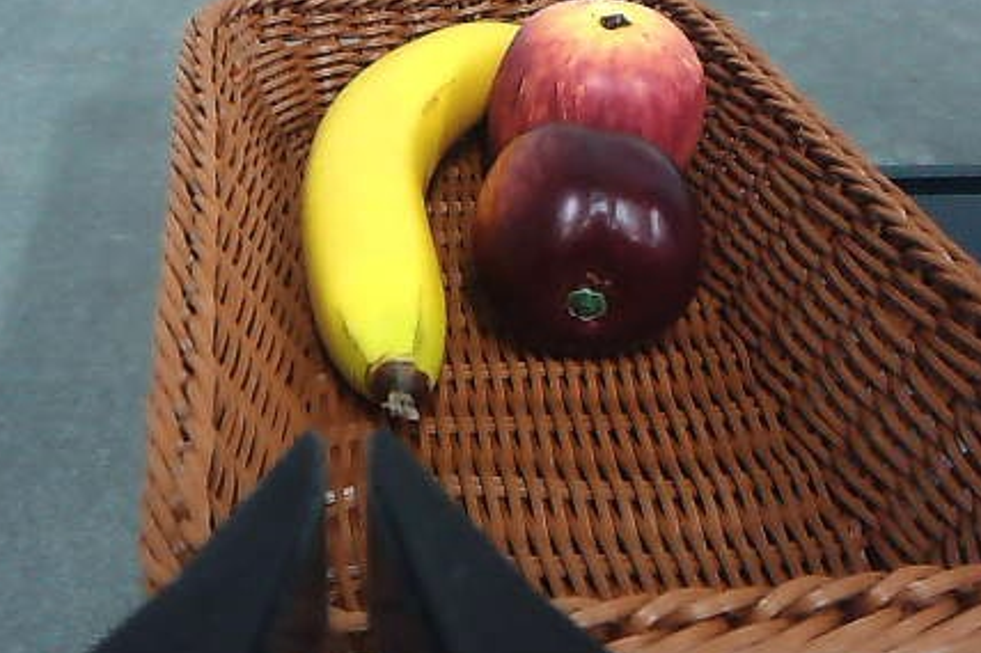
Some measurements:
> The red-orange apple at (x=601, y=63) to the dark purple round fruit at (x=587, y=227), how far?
0.071 metres
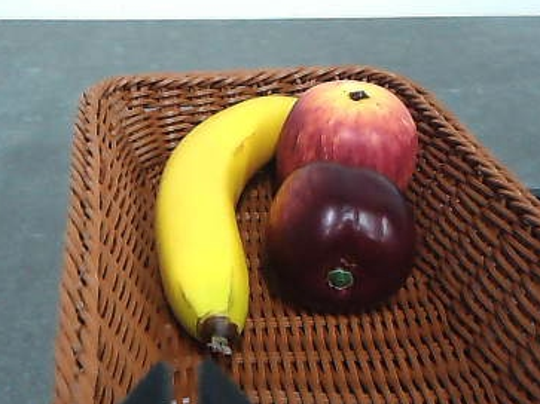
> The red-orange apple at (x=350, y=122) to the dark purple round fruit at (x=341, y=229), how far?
0.071 metres
